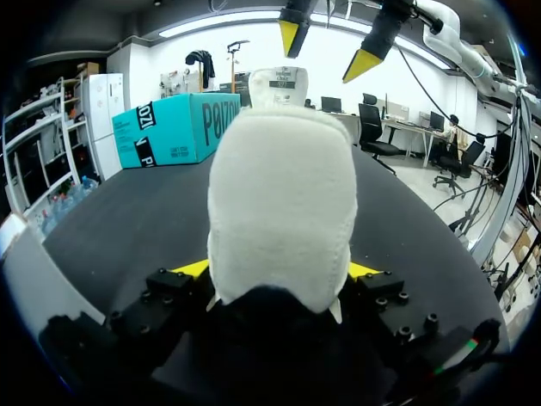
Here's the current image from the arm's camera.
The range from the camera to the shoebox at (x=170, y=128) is 0.33 m.
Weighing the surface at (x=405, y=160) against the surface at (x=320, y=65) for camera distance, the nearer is the surface at (x=320, y=65).
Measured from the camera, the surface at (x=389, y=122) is 2.32 m away.
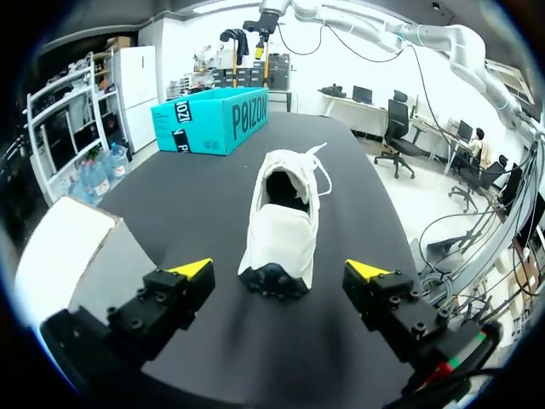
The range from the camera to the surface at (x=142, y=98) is 1.97 m.
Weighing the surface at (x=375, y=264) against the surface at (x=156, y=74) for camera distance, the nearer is the surface at (x=375, y=264).
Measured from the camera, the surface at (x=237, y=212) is 0.30 m away.
